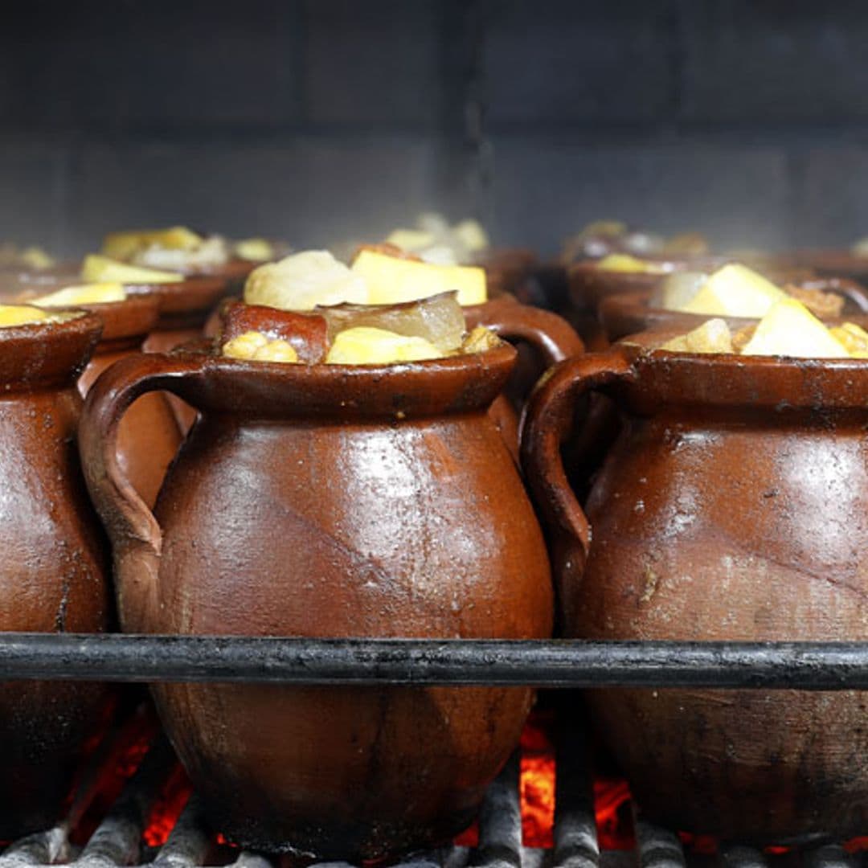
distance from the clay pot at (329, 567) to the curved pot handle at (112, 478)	76 millimeters
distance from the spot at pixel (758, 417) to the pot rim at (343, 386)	132 millimeters
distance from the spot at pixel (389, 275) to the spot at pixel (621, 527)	150 millimeters
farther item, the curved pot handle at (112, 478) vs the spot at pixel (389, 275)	The spot at pixel (389, 275)
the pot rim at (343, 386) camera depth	696 millimeters
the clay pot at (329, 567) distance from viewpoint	704 millimeters
